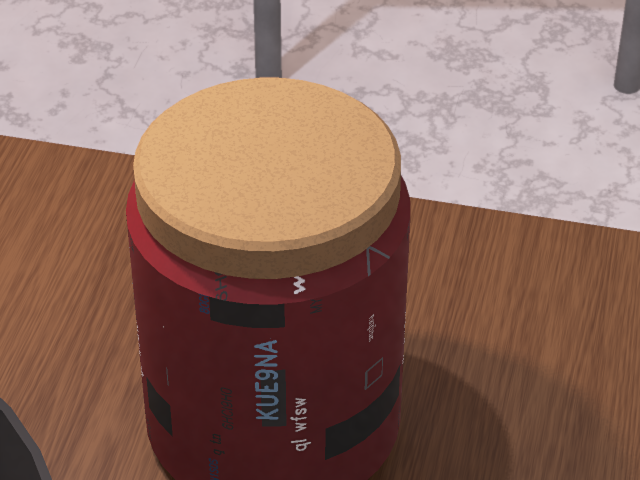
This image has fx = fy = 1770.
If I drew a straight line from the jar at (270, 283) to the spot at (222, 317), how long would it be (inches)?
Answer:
0.7 inches
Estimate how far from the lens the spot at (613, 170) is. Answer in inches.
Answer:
69.8 inches
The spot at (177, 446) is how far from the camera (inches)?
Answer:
22.8 inches
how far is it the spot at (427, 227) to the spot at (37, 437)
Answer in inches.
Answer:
7.0 inches
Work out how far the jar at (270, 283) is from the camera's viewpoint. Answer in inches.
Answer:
20.4 inches
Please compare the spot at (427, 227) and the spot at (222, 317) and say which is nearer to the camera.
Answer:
the spot at (222, 317)
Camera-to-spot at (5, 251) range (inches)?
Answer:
26.9 inches
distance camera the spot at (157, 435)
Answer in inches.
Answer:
23.2 inches
